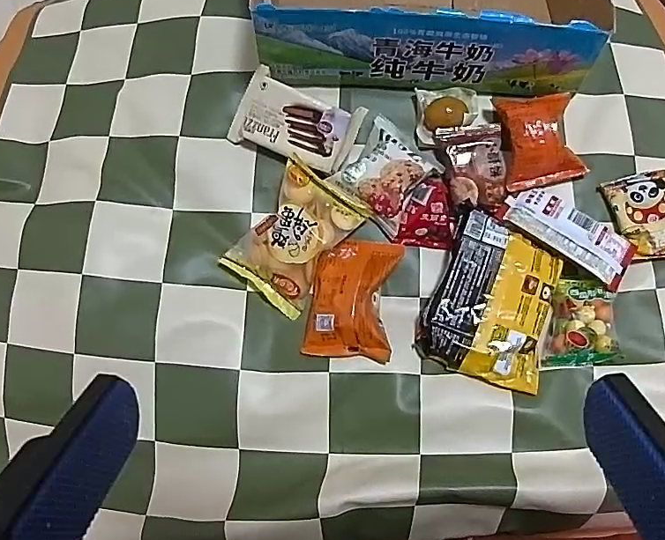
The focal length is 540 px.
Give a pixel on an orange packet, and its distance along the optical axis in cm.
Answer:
(352, 299), 43.0 cm

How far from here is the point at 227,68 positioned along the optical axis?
1.529 feet

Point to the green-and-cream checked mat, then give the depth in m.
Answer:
(90, 166), 0.452 m

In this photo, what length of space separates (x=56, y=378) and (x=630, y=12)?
70.8 cm

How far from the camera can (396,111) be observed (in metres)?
0.458

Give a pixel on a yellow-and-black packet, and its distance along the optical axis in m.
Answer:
(497, 307), 0.422 m

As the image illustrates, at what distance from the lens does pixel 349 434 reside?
40.6cm

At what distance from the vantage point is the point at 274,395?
417 mm

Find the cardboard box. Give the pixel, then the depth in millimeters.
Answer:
(425, 52), 412 millimeters

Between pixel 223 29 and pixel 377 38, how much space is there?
0.169 metres

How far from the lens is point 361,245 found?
43.9 cm

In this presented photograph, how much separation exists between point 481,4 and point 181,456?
513 mm

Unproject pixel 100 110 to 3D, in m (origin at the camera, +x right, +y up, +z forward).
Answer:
(-0.222, 0.147, 0.465)

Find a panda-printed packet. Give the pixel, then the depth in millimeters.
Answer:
(652, 206), 431 millimeters

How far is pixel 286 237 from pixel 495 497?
26.8 cm

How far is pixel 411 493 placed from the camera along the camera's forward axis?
0.390m

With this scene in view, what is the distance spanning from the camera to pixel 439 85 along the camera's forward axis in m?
0.451

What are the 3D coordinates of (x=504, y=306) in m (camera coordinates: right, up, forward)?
(0.139, -0.031, 0.423)

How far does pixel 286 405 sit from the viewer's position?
41.5cm
